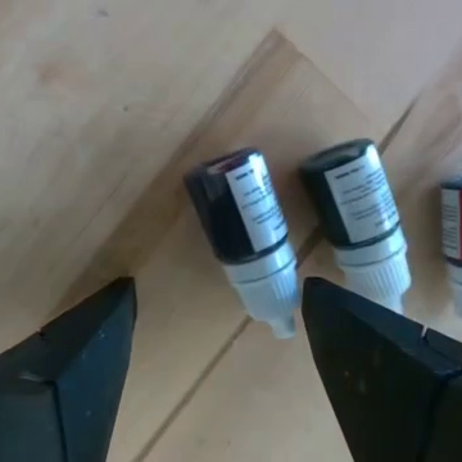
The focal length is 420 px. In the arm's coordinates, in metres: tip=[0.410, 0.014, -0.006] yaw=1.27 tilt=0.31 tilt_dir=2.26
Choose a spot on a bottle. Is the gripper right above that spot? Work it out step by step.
Bottle: pixel (342, 172)
Going straight down, the gripper lands at: (230, 301)
Error right in the picture ≈ 0.022 m
Error up in the picture ≈ 0.033 m
Picture right, in the arm's axes = (cos(yaw), sin(yaw)) = (cos(1.27), sin(1.27)) = (0.296, 0.955)
Picture up, in the arm's axes = (-sin(yaw), cos(yaw)) = (-0.955, 0.296)
Move = error right × picture right + error up × picture up = 0.022 × (0.296, 0.955) + 0.033 × (-0.955, 0.296) = (-0.025, 0.031) m
Goal = tip + move = (0.410, 0.014) + (-0.025, 0.031) = (0.385, 0.045) m
Length of the move = √((-0.025)² + 0.031²) = 0.040 m
Lined up (within 0.02 m)? 0.040 ≥ 0.02, so no
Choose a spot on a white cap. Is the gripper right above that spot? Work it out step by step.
White cap: pixel (262, 277)
Going straight down, the gripper lands at: (230, 301)
Error right in the picture ≈ 0.004 m
Error up in the picture ≈ 0.008 m
Picture right, in the arm's axes = (cos(yaw), sin(yaw)) = (cos(1.27), sin(1.27)) = (0.296, 0.955)
Picture up, in the arm's axes = (-sin(yaw), cos(yaw)) = (-0.955, 0.296)
Move = error right × picture right + error up × picture up = 0.004 × (0.296, 0.955) + 0.008 × (-0.955, 0.296) = (-0.006, 0.006) m
Goal = tip + move = (0.410, 0.014) + (-0.006, 0.006) = (0.404, 0.020) m
Length of the move = √((-0.006)² + 0.006²) = 0.008 m
Lined up (within 0.02 m)? 0.008 < 0.02, so yes
